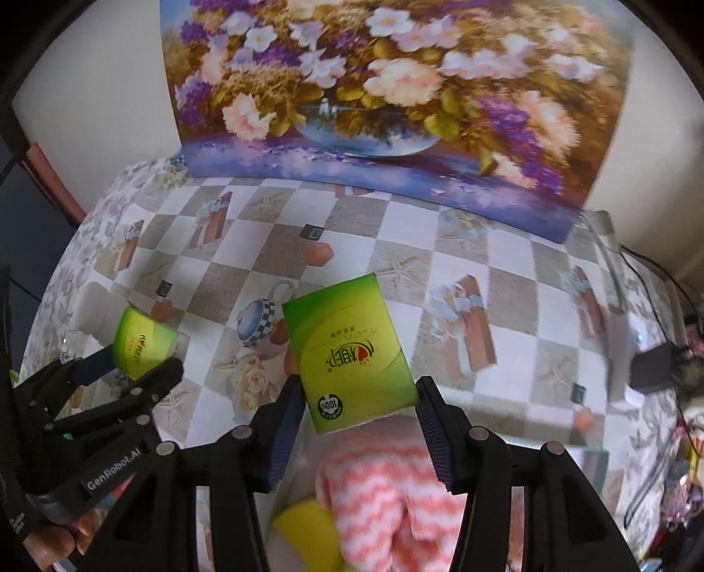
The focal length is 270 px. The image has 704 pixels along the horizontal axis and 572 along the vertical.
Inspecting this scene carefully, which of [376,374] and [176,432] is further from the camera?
[176,432]

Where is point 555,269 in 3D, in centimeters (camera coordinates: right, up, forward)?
(23.8, 4.9, 25.9)

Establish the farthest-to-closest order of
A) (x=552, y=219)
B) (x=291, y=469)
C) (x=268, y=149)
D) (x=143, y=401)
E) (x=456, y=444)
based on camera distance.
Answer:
1. (x=268, y=149)
2. (x=552, y=219)
3. (x=291, y=469)
4. (x=143, y=401)
5. (x=456, y=444)

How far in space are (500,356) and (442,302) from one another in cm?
7.6

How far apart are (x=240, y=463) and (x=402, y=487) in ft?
0.343

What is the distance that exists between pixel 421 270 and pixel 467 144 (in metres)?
0.151

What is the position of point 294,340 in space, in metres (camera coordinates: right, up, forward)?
(-0.027, -0.014, 0.116)

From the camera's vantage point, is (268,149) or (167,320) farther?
(268,149)

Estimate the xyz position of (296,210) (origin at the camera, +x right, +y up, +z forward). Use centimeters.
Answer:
(-7.3, 12.2, 30.8)

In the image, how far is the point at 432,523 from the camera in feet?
0.381

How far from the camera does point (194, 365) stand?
238 millimetres

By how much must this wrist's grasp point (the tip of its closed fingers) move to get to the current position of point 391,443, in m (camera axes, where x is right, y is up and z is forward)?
(0.020, -0.046, 0.024)

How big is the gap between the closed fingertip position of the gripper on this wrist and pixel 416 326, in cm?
12.5

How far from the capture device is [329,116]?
25.0 cm

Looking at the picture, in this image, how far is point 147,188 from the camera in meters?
0.336

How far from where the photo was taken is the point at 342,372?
4.34 inches

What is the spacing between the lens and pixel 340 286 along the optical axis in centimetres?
12.2

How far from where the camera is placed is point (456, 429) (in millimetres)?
80

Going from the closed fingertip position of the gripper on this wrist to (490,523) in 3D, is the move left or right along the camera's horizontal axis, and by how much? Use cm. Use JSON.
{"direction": "right", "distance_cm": 2.9}

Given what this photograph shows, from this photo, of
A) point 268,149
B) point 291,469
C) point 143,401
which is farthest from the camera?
point 268,149

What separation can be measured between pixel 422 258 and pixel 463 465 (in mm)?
229

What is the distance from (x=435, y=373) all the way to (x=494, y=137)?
0.815 feet

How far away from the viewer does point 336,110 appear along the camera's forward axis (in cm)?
24.3

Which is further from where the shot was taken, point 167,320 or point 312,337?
point 167,320

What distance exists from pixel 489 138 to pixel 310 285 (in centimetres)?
24.7

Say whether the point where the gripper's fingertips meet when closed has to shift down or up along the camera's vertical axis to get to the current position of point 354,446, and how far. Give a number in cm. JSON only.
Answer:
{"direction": "down", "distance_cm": 5.3}

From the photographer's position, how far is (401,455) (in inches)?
5.51
